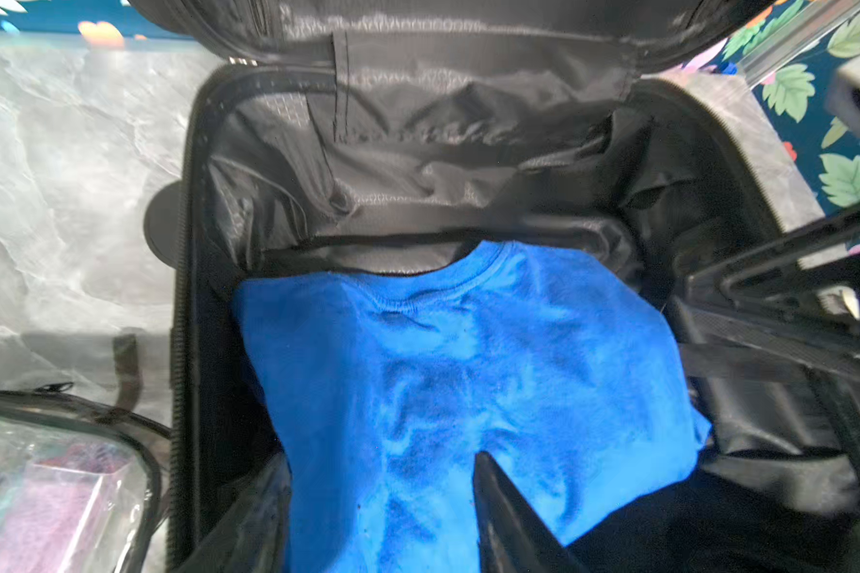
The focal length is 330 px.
The approach depth from the fingertips to the blue shirt near column 440, row 353 is about 0.108 metres.
In the left-right direction, the blue shirt near column 440, row 353 is displaced from the claw by 0.036 metres right.
